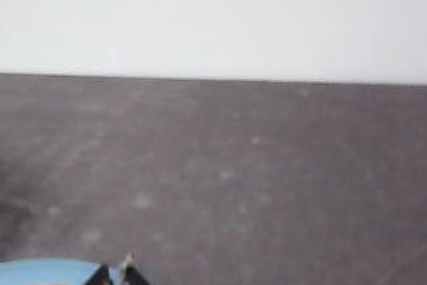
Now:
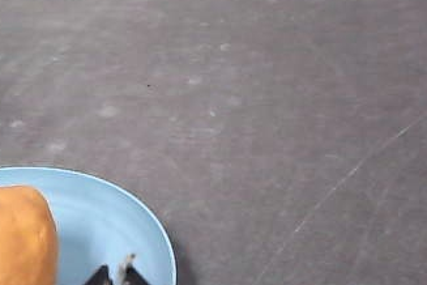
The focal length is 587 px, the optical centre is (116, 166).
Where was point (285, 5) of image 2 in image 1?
[316, 100]
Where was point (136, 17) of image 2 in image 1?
[171, 105]
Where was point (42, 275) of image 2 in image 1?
out of view
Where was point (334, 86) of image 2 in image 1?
[364, 189]
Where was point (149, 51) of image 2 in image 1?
[183, 141]
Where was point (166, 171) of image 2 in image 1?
[197, 269]
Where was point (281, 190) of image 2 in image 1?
out of view
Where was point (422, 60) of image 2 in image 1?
out of view
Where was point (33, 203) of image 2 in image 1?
out of view
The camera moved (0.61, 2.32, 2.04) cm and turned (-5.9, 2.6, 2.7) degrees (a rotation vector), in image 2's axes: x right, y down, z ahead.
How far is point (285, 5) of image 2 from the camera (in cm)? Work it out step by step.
Match in image 1: (316, 100)
Lens distortion: small
Corrected for the turn = (316, 100) rotated by (5.9, -2.6, -2.7) degrees = (285, 30)
Disparity in y = 30 - 5 = 25 px
Pixels from centre = 30 - 166 = -136 px
Depth = (focal length × move down - pixels from centre × move ahead) / disparity = (587 × 2.32 - (-136) × 2.04) / 25 = (1361.84 - (-277.44)) / 25 = 1639.28 / 25 = 65.6 cm
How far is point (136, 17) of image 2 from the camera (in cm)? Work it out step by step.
Match in image 1: (171, 105)
Lens distortion: small
Corrected for the turn = (171, 105) rotated by (5.9, -2.6, -2.7) degrees = (140, 41)
Disparity in y = 41 - 17 = 24 px
Pixels from centre = 41 - 166 = -125 px
Depth = (focal length × move down - pixels from centre × move ahead) / disparity = (587 × 2.32 - (-125) × 2.04) / 24 = (1361.84 - (-255)) / 24 = 1616.84 / 24 = 67.4 cm
